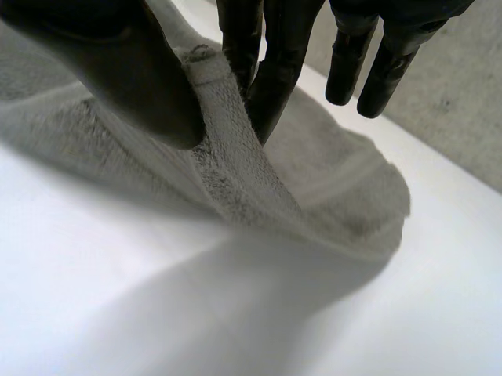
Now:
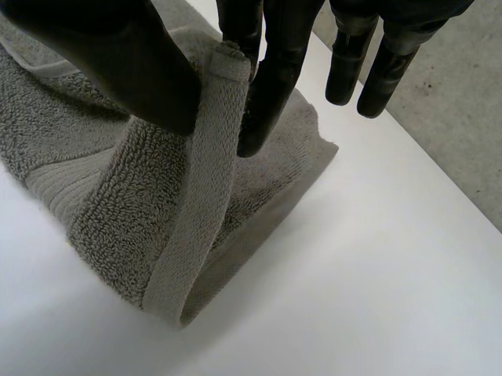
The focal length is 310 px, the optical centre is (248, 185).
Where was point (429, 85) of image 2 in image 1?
[447, 102]
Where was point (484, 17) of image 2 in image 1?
[486, 32]
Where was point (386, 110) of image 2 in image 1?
[408, 133]
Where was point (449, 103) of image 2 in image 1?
[471, 115]
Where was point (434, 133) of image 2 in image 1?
[464, 147]
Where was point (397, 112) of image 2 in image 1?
[420, 133]
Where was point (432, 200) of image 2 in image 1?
[481, 215]
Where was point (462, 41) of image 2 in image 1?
[470, 56]
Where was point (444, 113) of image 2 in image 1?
[469, 125]
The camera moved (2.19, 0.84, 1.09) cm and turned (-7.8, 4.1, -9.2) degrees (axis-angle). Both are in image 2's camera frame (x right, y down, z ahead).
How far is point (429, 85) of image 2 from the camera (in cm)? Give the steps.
Same point in image 1: (447, 102)
Lens distortion: small
Without the rotation = (447, 102) rotated by (7.8, -4.1, 9.2) degrees = (438, 92)
Disparity in x = 438 - 429 = 9 px, too small to triangulate
Depth ~ 53.0 cm
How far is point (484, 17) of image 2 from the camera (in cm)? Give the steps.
Same point in image 1: (486, 32)
Lens distortion: small
Without the rotation = (486, 32) rotated by (7.8, -4.1, 9.2) degrees = (492, 26)
Disparity in y = 26 - 17 = 9 px, too small to triangulate
Depth ~ 46.2 cm
